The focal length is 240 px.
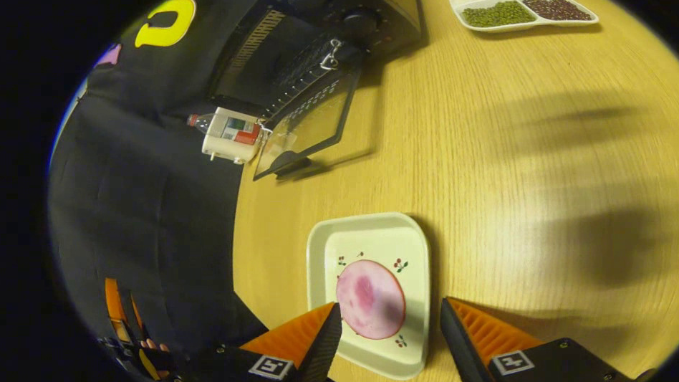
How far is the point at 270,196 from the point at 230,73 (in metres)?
0.28

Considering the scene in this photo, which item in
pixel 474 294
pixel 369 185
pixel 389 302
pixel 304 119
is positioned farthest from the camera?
pixel 304 119

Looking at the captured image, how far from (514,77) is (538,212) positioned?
0.400 ft

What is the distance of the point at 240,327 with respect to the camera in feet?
2.56

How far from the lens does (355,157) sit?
0.25 meters

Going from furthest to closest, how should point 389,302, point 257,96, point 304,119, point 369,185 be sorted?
point 257,96 → point 304,119 → point 369,185 → point 389,302

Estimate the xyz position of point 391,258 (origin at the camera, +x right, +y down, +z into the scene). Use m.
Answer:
(0.041, 0.062, 0.175)

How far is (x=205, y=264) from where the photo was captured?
79.2cm

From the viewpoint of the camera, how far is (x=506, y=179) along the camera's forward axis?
0.392ft

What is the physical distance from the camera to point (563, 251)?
0.256 ft

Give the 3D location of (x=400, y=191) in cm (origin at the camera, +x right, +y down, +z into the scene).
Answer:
(5.2, 0.0, 19.0)

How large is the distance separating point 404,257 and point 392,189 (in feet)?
0.23

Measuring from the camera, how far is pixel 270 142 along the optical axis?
0.37 m

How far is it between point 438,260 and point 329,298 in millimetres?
138

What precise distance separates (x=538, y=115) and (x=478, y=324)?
0.511ft

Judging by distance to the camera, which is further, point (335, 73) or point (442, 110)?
point (335, 73)

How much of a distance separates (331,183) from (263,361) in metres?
0.23

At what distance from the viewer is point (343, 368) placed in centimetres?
19.0

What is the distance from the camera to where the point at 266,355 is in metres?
0.07

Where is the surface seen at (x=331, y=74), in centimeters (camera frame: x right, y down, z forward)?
(-1.6, -15.2, 23.4)

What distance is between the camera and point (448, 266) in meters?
0.14

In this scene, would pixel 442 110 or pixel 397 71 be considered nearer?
pixel 442 110

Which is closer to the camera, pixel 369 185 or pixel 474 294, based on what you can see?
pixel 474 294
